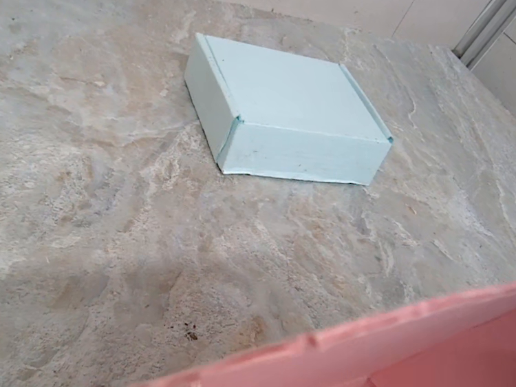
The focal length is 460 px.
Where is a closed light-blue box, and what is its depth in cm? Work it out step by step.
Location: (291, 114)
Edges: (190, 98), (392, 143)
Size in the image = sqrt((392 - 190)^2 + (143 - 98)^2) = 207 px
Real size ≈ 17.2 cm
Distance from the camera = focal length * real size / size in the image = 460 * 17.2 / 207 = 38.2 cm
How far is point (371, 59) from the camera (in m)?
0.593
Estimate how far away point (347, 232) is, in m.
0.363
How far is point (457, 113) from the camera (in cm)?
58.5
